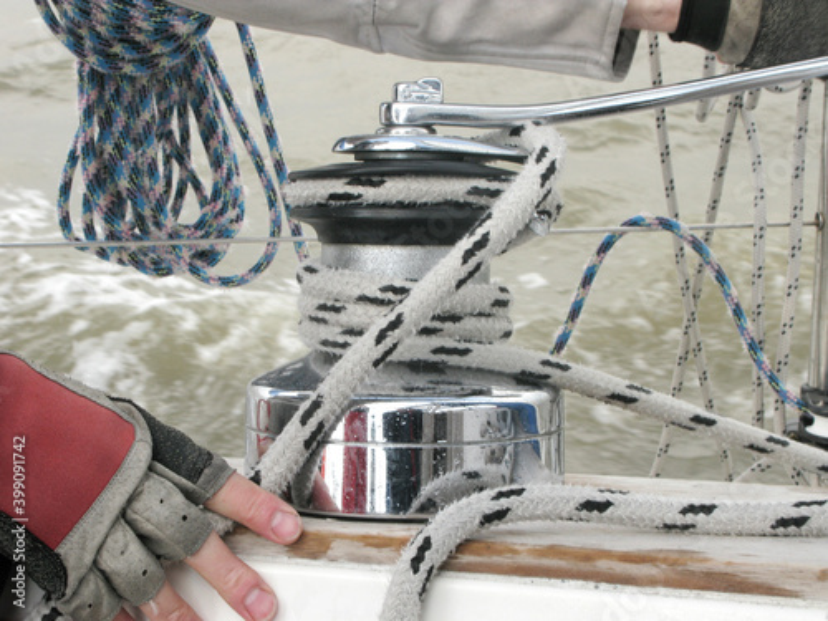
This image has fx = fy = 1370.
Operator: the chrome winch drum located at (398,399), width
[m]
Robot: About 0.140 m
